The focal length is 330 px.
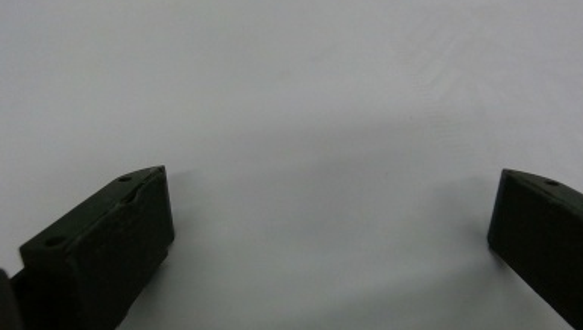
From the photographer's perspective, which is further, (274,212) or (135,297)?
(274,212)

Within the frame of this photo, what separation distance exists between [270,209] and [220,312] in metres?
0.036

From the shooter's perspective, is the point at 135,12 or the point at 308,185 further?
the point at 135,12

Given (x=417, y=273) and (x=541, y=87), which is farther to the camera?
(x=541, y=87)

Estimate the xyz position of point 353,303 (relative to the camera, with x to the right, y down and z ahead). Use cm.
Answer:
(2.0, 4.4, 10.4)

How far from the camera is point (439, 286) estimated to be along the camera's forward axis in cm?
10.5

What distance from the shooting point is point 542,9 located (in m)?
0.154

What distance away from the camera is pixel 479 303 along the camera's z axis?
102 millimetres

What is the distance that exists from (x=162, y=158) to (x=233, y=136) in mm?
28

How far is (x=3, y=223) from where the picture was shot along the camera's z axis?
11.7cm

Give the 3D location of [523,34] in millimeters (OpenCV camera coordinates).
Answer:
(107, -61, 148)

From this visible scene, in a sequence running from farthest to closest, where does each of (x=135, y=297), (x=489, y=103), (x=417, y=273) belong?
(x=489, y=103) > (x=417, y=273) > (x=135, y=297)

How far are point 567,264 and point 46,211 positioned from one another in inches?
6.08

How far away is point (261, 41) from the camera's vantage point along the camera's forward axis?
0.148 meters

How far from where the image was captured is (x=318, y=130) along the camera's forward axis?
129mm

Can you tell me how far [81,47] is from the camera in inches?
5.84

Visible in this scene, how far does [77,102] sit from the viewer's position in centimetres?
13.7

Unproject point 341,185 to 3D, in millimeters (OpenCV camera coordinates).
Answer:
(18, 7, 120)

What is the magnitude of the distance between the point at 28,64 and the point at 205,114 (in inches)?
3.36

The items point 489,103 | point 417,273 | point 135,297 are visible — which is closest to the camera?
point 135,297

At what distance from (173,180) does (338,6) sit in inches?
4.37

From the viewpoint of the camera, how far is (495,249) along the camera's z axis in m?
0.104

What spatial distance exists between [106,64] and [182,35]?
3.5 centimetres
